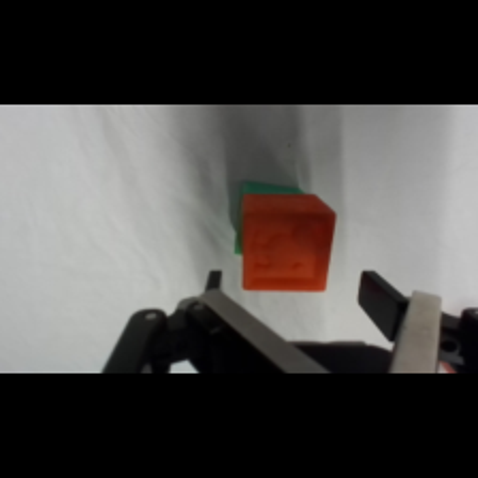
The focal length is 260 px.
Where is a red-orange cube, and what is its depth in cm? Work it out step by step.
Position in the image: (287, 240)
Edges: (244, 242), (331, 242)
Size in the image = 331 - 244 = 87 px
Physical size ~ 5.6 cm
Depth = focal length * physical size / size in the image = 260 * 5.6 / 87 = 16.7 cm
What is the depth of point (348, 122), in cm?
23.2
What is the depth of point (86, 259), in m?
0.282
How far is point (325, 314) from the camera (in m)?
0.308
